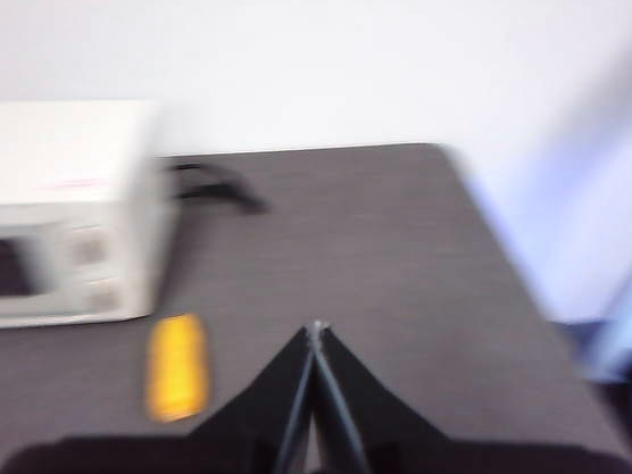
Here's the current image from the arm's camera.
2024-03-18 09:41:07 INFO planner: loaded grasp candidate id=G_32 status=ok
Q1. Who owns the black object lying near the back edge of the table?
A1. Can't tell from the photo

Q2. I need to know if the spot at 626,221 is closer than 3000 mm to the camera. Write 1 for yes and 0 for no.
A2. 1

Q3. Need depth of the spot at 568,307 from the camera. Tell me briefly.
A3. The depth of the spot at 568,307 is 1410 mm.

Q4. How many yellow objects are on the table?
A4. There is one yellow object on the table.

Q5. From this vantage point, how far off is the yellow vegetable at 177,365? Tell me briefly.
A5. From the viewpoint of this photo, the yellow vegetable at 177,365 is 554 mm away.

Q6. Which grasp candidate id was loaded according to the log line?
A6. G_32

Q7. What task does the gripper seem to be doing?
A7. It seems to be reaching over the table, perhaps to pick something up.

